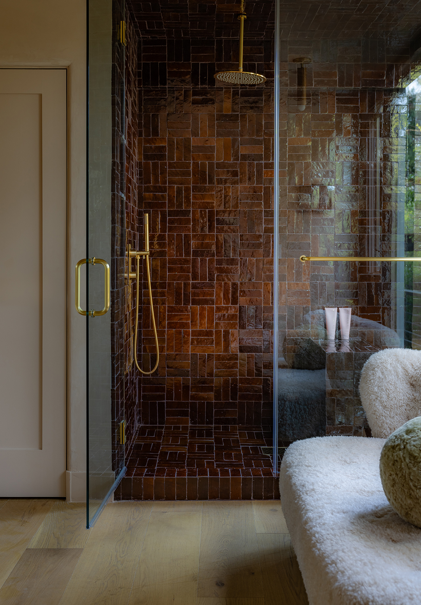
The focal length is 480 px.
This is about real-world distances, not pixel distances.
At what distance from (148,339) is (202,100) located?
1.72 metres

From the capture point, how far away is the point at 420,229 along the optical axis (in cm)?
227

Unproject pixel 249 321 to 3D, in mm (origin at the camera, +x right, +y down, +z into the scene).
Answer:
(279, 136, 3400)

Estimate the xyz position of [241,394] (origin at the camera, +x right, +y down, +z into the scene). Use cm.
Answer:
(22, 66, 343)

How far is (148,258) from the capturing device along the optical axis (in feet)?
10.3

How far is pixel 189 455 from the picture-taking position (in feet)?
9.22

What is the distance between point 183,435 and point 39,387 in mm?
1079

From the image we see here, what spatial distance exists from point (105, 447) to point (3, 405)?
0.72 meters

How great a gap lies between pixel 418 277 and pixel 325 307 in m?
0.46

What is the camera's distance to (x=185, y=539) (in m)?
2.12

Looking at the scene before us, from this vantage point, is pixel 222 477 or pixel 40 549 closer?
pixel 40 549

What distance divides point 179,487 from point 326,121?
1.96 m

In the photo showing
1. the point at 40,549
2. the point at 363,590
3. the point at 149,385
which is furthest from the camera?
the point at 149,385

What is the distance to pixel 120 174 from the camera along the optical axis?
2482 millimetres

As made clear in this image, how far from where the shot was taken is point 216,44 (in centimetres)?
329

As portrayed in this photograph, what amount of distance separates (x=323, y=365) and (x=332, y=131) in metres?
1.11

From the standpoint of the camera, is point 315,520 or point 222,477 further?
point 222,477

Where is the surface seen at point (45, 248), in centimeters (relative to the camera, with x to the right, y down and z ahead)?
(-86, -28, 249)

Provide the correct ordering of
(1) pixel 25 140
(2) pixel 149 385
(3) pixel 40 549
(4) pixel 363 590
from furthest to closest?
(2) pixel 149 385 > (1) pixel 25 140 > (3) pixel 40 549 > (4) pixel 363 590

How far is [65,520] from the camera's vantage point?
7.53 ft

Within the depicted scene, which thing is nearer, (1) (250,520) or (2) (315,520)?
(2) (315,520)

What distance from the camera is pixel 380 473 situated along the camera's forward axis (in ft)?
4.55

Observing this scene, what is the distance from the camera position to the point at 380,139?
223cm
